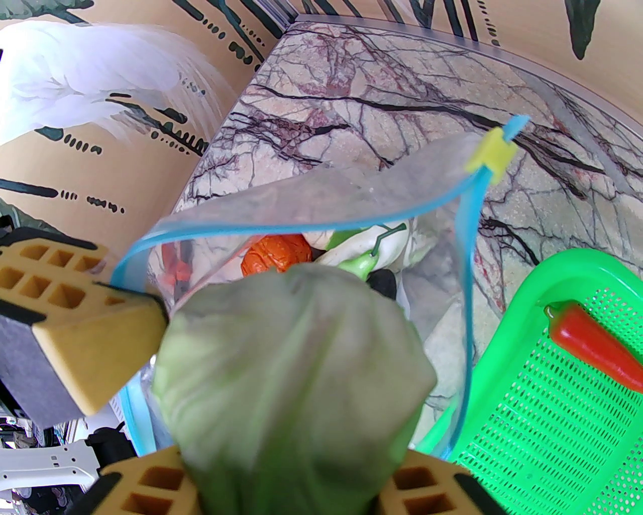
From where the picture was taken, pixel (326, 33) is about 44.3 cm away.
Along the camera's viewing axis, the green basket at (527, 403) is 22.8 cm out.
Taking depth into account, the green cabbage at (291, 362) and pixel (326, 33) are 53.9 cm apart.
